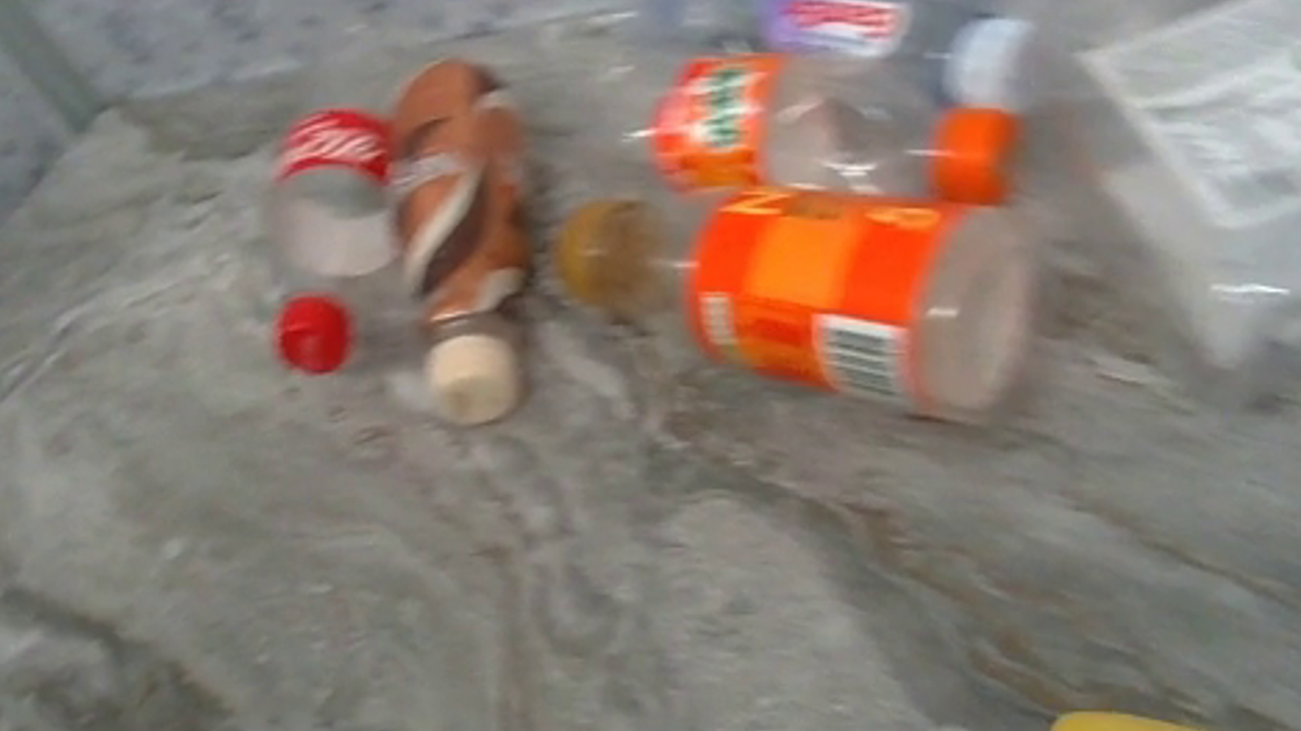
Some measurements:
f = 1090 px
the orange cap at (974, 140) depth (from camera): 329 millimeters
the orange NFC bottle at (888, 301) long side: 152 millimeters
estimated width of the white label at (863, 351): 23 millimeters
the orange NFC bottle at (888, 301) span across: 54 millimeters
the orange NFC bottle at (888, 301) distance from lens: 278 millimeters
